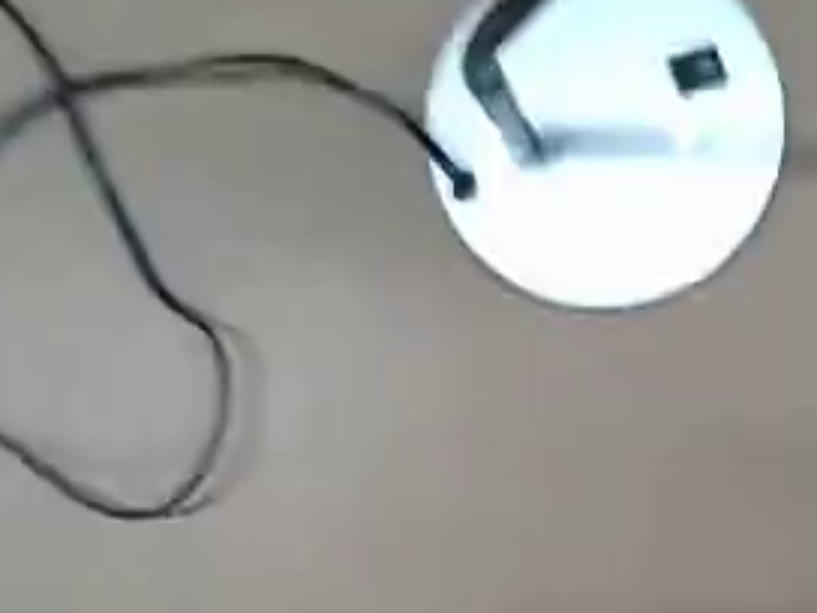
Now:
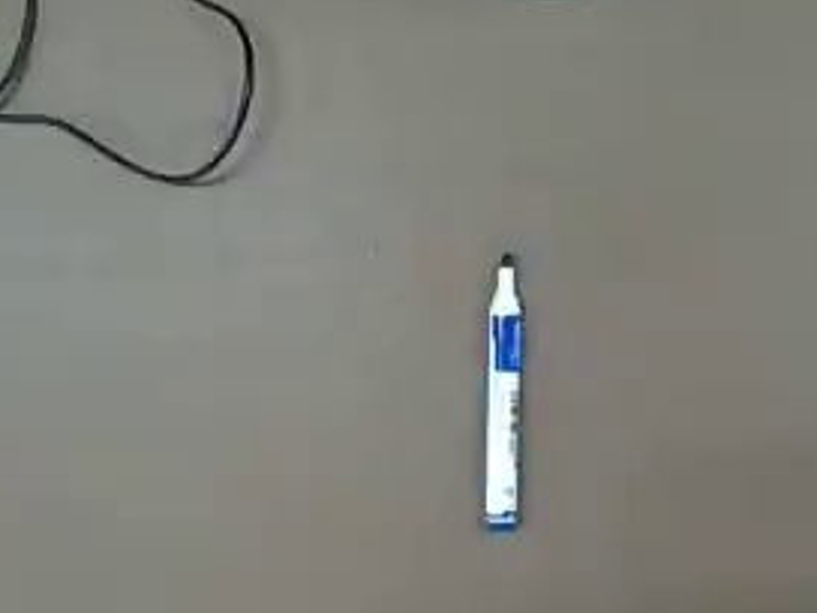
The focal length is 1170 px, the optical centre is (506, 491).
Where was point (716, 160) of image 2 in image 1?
[790, 517]
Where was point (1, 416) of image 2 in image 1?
out of view
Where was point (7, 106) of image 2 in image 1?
out of view
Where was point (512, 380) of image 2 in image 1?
out of view
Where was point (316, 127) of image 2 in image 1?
[304, 458]
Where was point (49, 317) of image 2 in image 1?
out of view
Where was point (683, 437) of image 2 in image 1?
out of view
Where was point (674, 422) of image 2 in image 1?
out of view
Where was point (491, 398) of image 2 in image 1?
out of view
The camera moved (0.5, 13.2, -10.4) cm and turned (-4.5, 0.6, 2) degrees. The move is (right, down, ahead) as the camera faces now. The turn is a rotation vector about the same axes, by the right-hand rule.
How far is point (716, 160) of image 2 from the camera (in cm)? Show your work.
Match in image 1: (790, 517)
Lens distortion: small
Corrected for the turn = (790, 517) rotated by (4.5, -0.6, -2) degrees = (777, 415)
Disparity in y = 415 - 160 = 255 px
Pixels from centre = 415 - 491 = -76 px
Depth = (focal length · move down - pixels from centre · move ahead) / disparity = (1170 · 13.2 - (-76) · (-10.4)) / 255 = (15444 - 790.4) / 255 = 14653.6 / 255 = 57.5 cm
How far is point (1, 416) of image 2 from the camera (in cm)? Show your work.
Match in image 1: out of view, so can't triangulate
Depth by eye ≈ 59.8 cm
